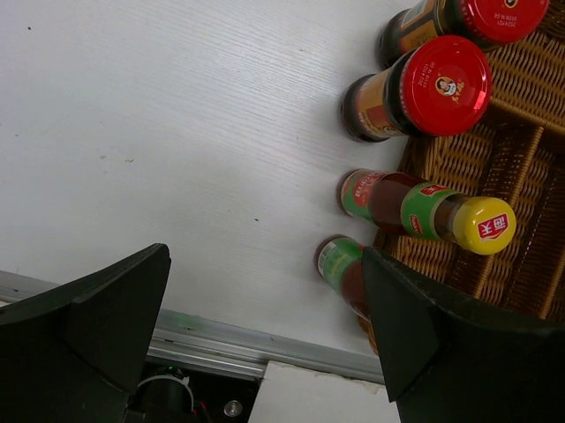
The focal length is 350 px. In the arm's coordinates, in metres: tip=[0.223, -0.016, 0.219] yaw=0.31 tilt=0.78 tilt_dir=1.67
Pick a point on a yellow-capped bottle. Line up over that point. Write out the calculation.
Yellow-capped bottle: at (404, 204)
Going straight down, the gripper lands at: (230, 205)
Error right in the image: about 0.115 m
Error up in the image: about 0.012 m
Image right, in the arm's axes = (cos(yaw), sin(yaw)) = (cos(0.31), sin(0.31)) = (0.952, 0.305)
Image up, in the arm's axes = (-sin(yaw), cos(yaw)) = (-0.305, 0.952)
Move = error right * image right + error up * image up = 0.115 * (0.952, 0.305) + 0.012 * (-0.305, 0.952) = (0.106, 0.046) m
Goal = tip + move = (0.223, -0.016) + (0.106, 0.046) = (0.329, 0.030) m
Length of the move = sqrt(0.106^2 + 0.046^2) = 0.116 m
Lined up before moving (within 0.02 m)? 0.116 >= 0.02, so no
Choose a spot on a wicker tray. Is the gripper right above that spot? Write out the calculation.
Wicker tray: at (508, 159)
Going straight down, the gripper lands at: (230, 205)
Error right in the image: about 0.293 m
Error up in the image: about 0.049 m
Image right, in the arm's axes = (cos(yaw), sin(yaw)) = (cos(0.31), sin(0.31)) = (0.952, 0.305)
Image up, in the arm's axes = (-sin(yaw), cos(yaw)) = (-0.305, 0.952)
Move = error right * image right + error up * image up = 0.293 * (0.952, 0.305) + 0.049 * (-0.305, 0.952) = (0.264, 0.136) m
Goal = tip + move = (0.223, -0.016) + (0.264, 0.136) = (0.487, 0.120) m
Length of the move = sqrt(0.264^2 + 0.136^2) = 0.297 m
Lined up (within 0.02 m)? 0.297 >= 0.02, so no
